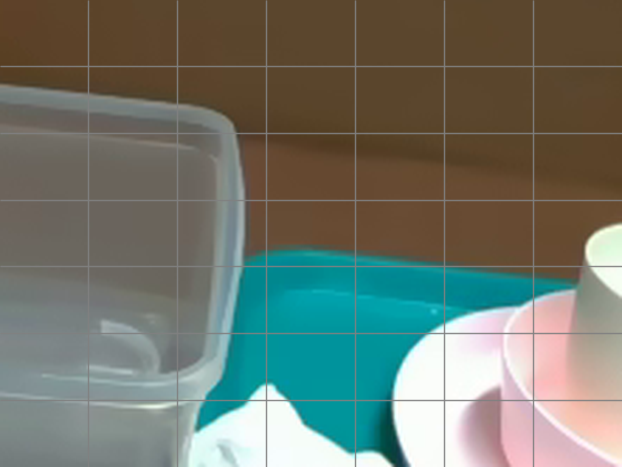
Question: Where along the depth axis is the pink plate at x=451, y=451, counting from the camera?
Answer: The image puts the pink plate at x=451, y=451 at a depth of 35.1 centimetres.

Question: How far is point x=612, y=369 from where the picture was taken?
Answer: Measured from the camera, point x=612, y=369 is 31.5 centimetres away.

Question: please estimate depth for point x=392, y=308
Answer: In this image, the depth of point x=392, y=308 is roughly 45.0 centimetres.

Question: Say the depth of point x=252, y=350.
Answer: Relative to the camera, point x=252, y=350 sits at a depth of 40.2 centimetres.

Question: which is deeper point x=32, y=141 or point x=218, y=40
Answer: Of point x=32, y=141 and point x=218, y=40, the camera is farther from point x=218, y=40.

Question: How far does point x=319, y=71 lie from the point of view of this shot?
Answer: The range from the camera to point x=319, y=71 is 60.3 centimetres.

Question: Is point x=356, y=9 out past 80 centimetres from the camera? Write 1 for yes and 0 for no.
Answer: 0

